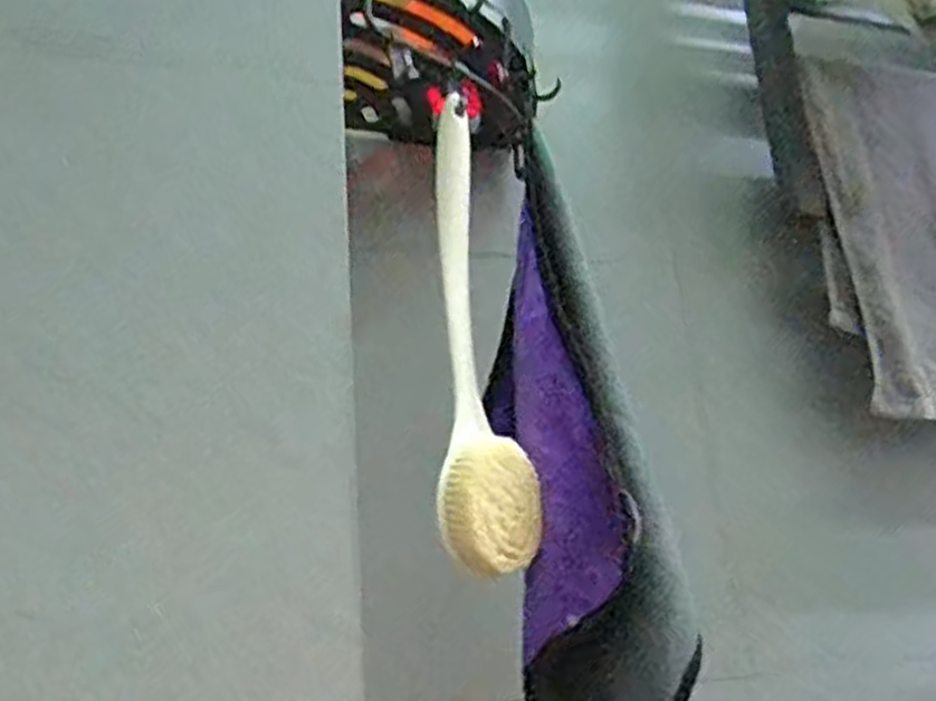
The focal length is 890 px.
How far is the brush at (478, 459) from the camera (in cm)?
60.4
